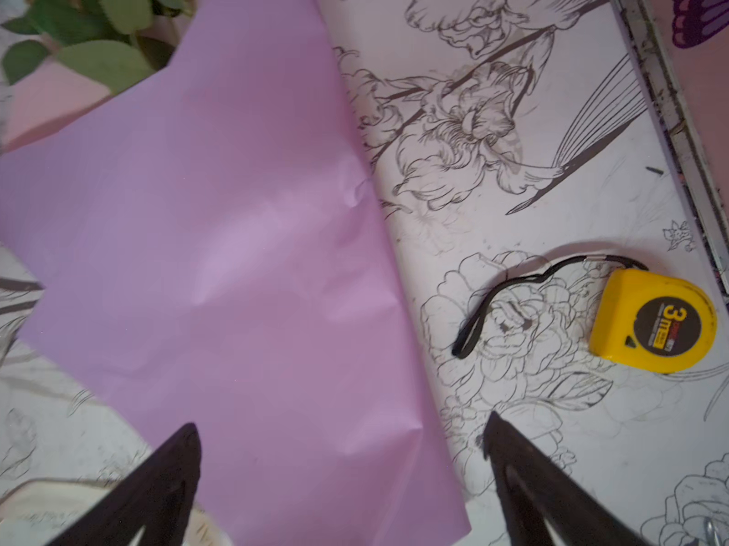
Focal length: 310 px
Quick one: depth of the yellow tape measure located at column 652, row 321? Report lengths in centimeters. 20 cm
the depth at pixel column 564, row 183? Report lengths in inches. 9 in
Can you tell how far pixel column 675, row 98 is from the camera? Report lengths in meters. 0.25 m
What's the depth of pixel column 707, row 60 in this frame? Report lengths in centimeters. 23 cm
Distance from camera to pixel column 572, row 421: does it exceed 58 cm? No
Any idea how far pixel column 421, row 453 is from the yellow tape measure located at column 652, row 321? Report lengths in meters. 0.16 m
